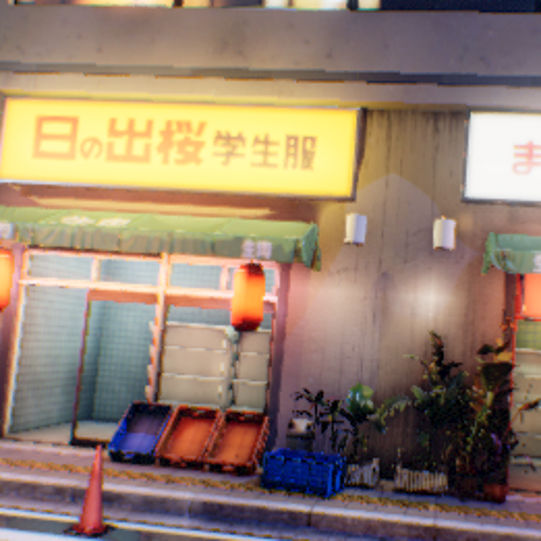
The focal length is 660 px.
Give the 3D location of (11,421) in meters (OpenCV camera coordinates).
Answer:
(-3.91, 2.37, 10.90)

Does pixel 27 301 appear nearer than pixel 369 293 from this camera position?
No

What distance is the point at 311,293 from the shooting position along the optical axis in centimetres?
978

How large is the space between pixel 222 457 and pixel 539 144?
246 inches

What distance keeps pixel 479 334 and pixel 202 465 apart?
13.9 ft

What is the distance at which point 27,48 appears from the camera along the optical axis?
11.1 m

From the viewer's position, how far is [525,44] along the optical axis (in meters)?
9.13

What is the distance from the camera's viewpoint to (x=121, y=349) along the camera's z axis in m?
13.8

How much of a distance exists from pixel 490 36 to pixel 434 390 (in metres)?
5.15

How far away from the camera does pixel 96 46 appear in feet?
35.4

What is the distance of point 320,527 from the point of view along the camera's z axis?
7231 millimetres

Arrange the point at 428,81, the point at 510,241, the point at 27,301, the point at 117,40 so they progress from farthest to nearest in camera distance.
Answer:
the point at 27,301, the point at 117,40, the point at 428,81, the point at 510,241

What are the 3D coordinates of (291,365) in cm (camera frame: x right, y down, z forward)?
(37, 141, 973)

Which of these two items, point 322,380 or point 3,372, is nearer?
point 322,380

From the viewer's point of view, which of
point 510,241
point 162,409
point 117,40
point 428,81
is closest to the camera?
point 510,241

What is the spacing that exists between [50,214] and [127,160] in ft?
4.59

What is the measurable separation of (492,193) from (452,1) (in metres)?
3.29

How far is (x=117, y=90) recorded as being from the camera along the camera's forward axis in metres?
10.6

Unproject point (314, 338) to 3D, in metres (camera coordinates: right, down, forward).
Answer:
(0.70, 1.01, 9.69)

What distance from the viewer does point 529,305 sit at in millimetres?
8911

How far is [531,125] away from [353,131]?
2.57 meters

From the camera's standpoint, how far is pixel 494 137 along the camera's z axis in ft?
30.2

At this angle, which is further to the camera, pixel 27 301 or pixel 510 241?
pixel 27 301
